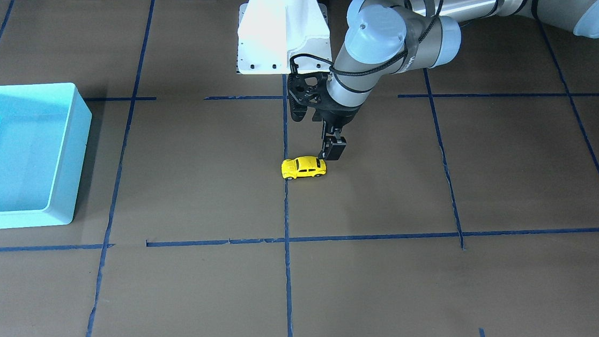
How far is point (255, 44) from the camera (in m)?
1.05
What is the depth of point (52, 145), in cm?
90.0
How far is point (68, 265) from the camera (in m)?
0.79
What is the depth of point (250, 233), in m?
0.83
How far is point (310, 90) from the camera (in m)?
0.62
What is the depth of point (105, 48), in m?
1.03
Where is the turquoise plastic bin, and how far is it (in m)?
(28, 145), 0.896 m
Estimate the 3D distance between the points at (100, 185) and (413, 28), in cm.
75.7
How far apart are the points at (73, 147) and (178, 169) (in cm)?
22.9
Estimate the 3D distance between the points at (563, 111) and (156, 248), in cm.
110.8
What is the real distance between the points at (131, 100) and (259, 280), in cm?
59.0
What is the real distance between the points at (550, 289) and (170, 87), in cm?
104.5
